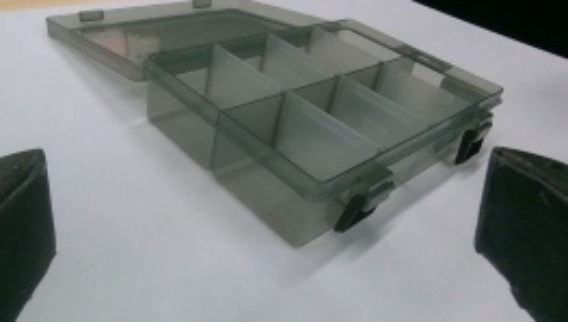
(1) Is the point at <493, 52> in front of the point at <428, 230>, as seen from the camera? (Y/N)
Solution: N.
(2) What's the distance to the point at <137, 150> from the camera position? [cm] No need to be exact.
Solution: 25 centimetres.
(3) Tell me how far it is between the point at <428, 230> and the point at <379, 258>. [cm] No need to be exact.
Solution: 4 centimetres.
